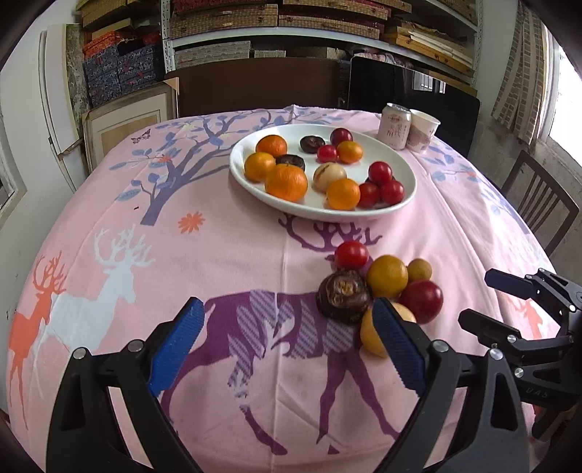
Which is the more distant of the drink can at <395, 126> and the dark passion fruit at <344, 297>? I think the drink can.
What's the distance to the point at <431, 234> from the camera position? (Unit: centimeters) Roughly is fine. That's 24 centimeters.
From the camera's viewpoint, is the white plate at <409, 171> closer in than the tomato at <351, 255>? no
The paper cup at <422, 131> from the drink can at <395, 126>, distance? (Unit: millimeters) I get 66 millimeters.
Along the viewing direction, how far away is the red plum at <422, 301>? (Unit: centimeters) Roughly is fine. That's 15 centimeters.
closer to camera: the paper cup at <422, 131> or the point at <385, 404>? Looks like the point at <385, 404>.
